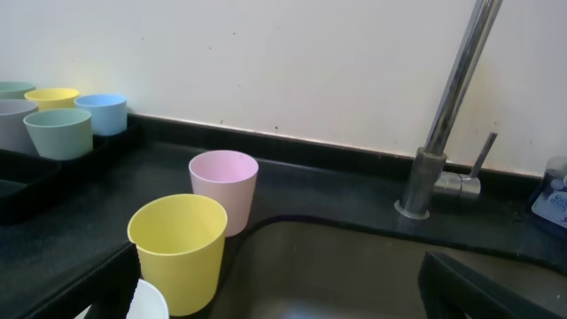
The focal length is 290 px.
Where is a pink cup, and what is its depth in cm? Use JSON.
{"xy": [223, 169], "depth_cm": 35.2}
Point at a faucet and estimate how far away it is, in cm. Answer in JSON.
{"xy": [430, 181], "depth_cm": 38.1}
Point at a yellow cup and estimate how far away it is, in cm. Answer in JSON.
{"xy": [56, 97], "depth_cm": 48.3}
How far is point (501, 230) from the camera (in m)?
0.405
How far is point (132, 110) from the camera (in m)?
0.541
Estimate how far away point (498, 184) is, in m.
0.477
